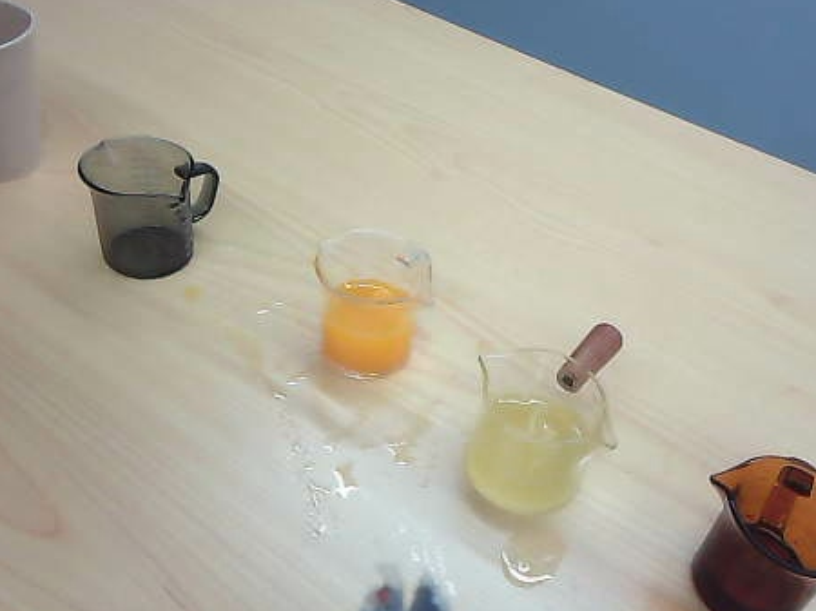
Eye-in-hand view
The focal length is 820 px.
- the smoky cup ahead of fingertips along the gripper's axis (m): 0.336
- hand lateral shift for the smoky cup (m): left 0.183
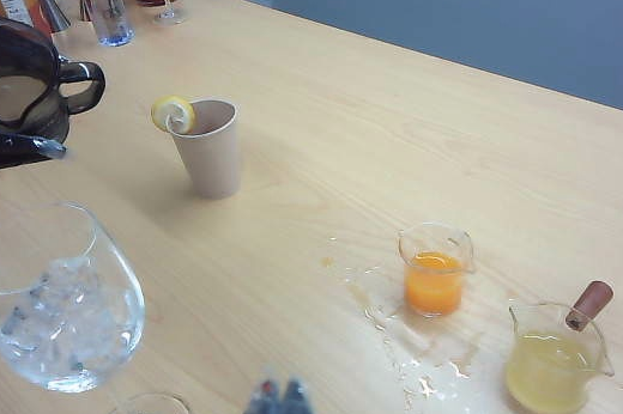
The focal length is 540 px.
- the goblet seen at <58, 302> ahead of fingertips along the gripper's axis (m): 0.150
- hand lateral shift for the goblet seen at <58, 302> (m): left 0.142
